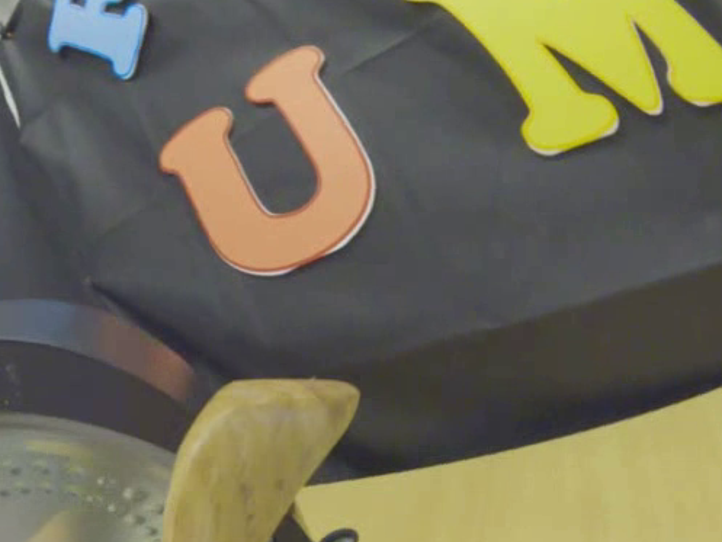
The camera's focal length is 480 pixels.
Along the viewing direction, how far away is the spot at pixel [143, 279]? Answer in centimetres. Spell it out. Seventy-eight centimetres
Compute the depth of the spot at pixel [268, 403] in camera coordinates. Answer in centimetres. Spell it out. Eight centimetres
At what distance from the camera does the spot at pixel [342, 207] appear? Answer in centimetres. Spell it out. Sixty-four centimetres
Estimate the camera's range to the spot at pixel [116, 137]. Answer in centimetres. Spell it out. Seventy-eight centimetres
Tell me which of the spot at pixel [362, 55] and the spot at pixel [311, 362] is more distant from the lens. The spot at pixel [311, 362]
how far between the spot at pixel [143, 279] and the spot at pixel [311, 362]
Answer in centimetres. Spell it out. Thirty-five centimetres
